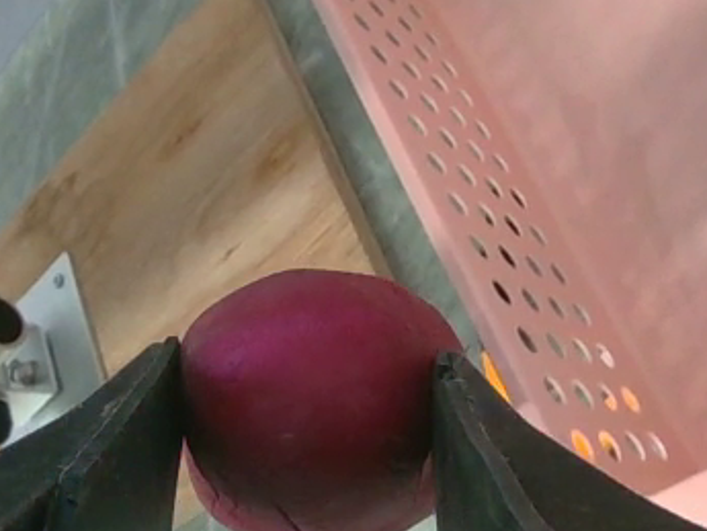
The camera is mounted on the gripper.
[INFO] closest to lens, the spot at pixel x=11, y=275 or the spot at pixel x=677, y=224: The spot at pixel x=677, y=224.
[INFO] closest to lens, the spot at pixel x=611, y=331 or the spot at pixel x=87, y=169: The spot at pixel x=611, y=331.
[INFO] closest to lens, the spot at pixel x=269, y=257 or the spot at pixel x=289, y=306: The spot at pixel x=289, y=306.
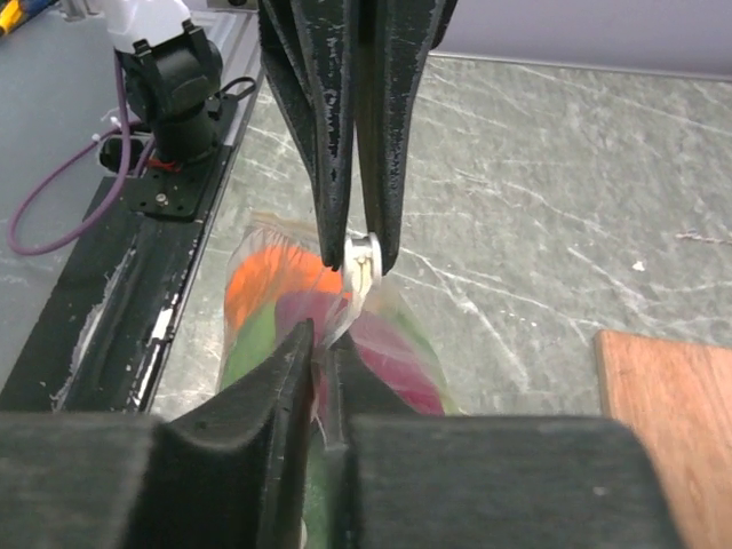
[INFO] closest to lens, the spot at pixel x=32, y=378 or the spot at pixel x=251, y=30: The spot at pixel x=32, y=378.
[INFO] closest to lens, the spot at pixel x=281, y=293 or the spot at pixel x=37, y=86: The spot at pixel x=281, y=293.
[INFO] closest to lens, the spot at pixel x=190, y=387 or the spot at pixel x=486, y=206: The spot at pixel x=190, y=387.
